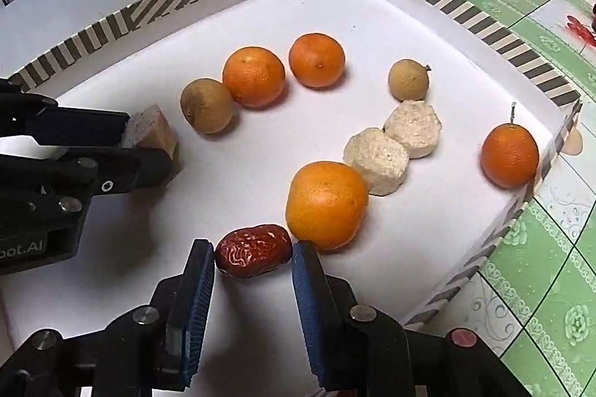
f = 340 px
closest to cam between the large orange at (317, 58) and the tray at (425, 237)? tray
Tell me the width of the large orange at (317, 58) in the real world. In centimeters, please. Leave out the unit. 3.0
